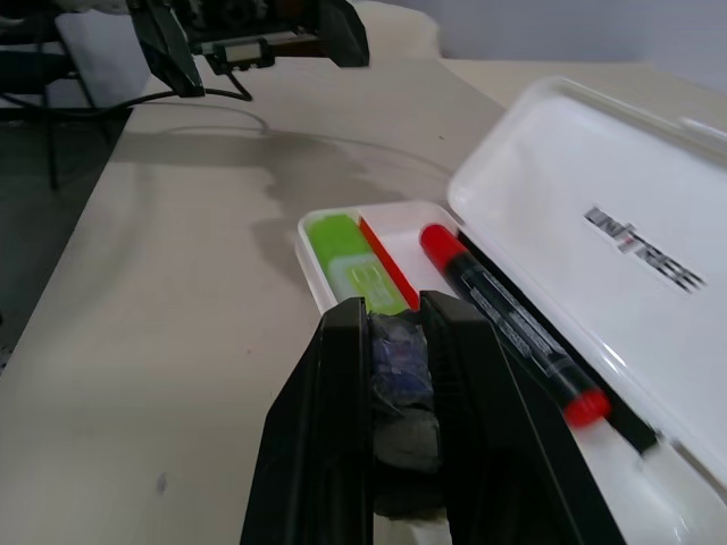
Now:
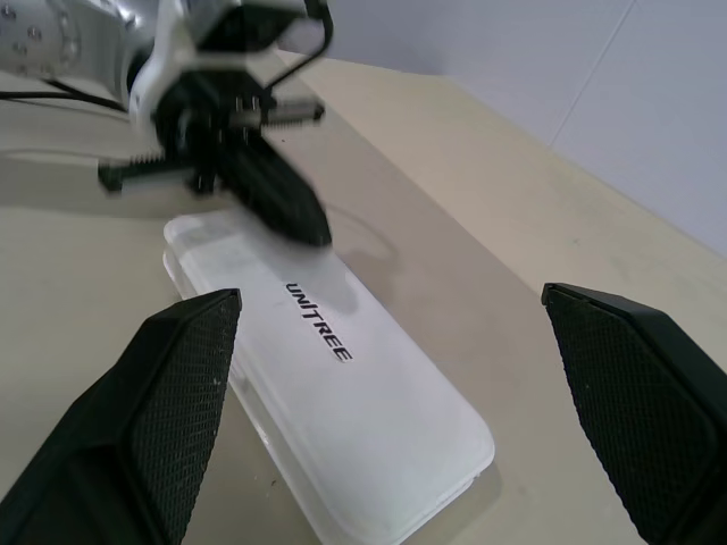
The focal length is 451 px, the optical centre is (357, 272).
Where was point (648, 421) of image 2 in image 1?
on the gripper
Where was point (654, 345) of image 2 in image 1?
on the gripper
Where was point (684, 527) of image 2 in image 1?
on the gripper
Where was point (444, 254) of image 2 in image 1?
hidden
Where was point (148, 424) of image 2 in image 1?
on the gripper
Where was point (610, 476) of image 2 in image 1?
on the gripper
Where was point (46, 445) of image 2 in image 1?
on the gripper
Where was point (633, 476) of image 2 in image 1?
on the gripper
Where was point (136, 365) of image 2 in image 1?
on the gripper
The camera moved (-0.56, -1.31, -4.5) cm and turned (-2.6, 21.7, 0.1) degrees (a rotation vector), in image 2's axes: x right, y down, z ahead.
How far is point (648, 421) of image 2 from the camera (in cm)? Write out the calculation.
Match in image 1: it moves with the camera, so can't triangulate
Depth: about 6.7 cm
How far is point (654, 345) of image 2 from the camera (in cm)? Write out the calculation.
Match in image 1: it moves with the camera, so can't triangulate
Depth: about 6.8 cm
